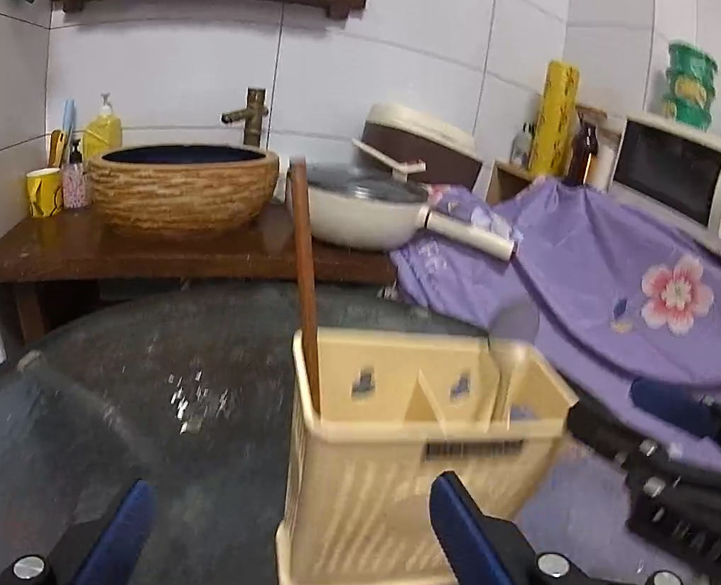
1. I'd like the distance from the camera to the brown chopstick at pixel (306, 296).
7.9 inches
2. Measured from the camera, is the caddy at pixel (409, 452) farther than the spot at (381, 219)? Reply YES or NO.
NO
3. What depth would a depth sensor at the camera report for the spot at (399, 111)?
38.3 inches
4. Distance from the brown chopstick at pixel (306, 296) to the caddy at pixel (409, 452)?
3.3 inches
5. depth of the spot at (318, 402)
7.6 inches
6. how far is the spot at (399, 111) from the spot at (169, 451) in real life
35.5 inches
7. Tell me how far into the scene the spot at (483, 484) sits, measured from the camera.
7.5 inches
